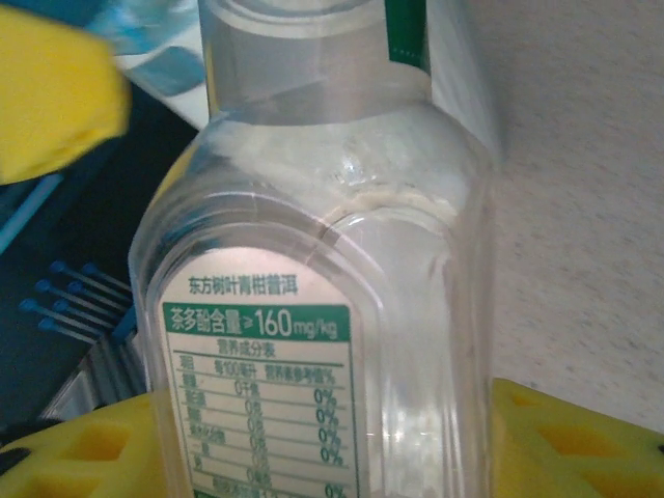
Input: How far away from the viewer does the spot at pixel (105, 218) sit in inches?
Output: 25.8 inches
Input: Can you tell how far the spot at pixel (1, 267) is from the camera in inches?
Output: 23.3 inches
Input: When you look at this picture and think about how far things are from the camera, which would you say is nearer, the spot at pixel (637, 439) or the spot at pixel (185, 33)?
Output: The spot at pixel (637, 439)
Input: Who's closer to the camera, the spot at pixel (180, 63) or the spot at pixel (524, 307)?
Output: The spot at pixel (180, 63)
